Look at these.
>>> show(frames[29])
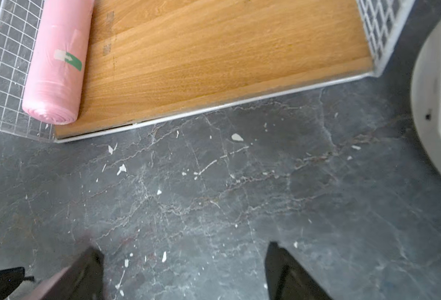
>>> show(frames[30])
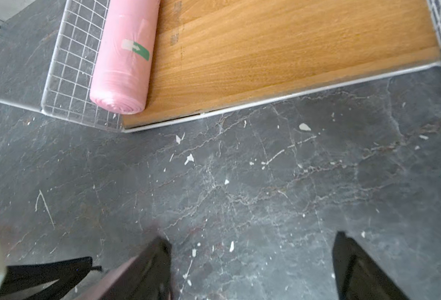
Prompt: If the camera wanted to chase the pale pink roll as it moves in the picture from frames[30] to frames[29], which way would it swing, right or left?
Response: Left

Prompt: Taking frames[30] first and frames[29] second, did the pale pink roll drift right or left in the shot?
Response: Left

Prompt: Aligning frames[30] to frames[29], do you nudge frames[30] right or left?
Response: Left

